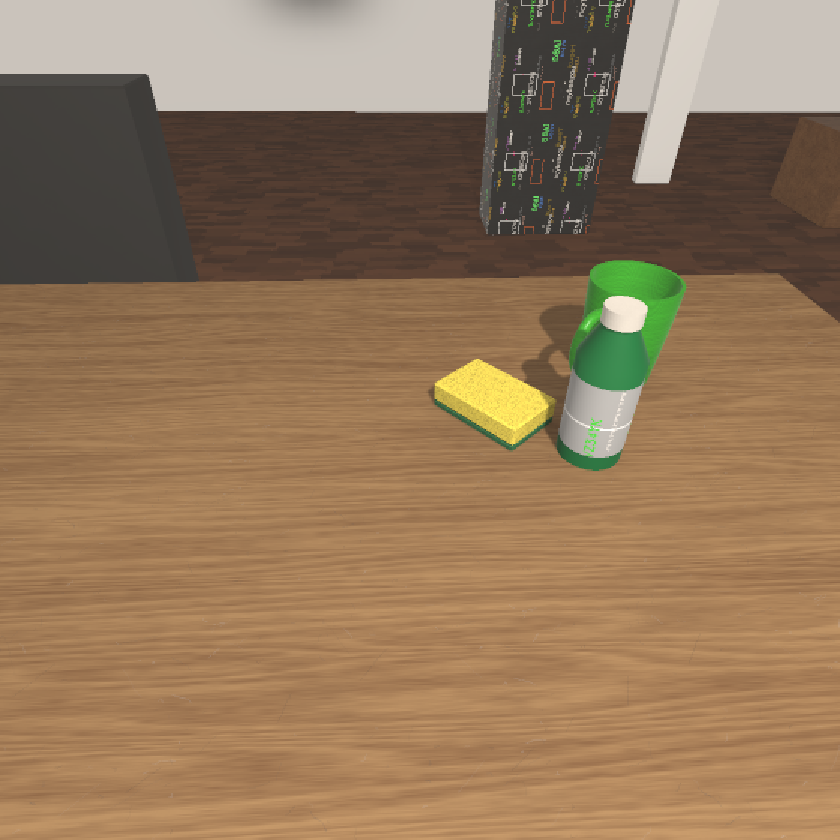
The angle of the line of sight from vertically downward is 51 degrees.
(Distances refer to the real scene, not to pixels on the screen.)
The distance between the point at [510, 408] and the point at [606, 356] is 105 millimeters.
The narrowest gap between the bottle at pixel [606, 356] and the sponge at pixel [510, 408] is 16 millimeters.
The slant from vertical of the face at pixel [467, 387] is 90 degrees.
